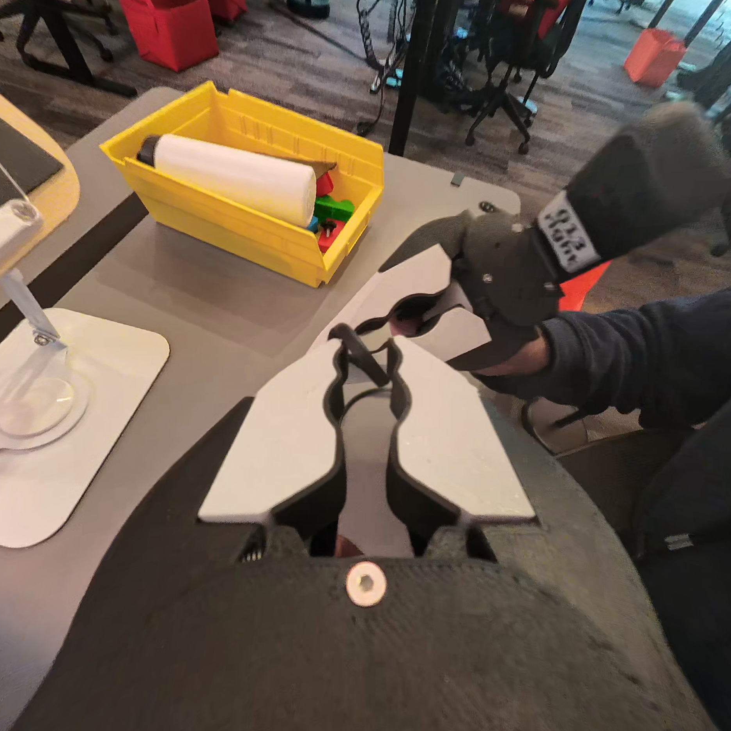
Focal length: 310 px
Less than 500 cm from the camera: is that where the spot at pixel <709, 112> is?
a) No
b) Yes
b
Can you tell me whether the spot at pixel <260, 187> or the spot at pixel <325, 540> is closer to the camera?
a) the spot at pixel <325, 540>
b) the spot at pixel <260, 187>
a
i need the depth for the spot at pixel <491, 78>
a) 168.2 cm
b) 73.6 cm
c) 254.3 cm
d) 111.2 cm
c
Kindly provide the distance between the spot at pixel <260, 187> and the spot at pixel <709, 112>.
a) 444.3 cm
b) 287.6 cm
a
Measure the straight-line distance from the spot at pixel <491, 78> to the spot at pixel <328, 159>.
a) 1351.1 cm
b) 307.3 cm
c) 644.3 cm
b
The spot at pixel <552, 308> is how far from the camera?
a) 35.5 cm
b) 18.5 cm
b
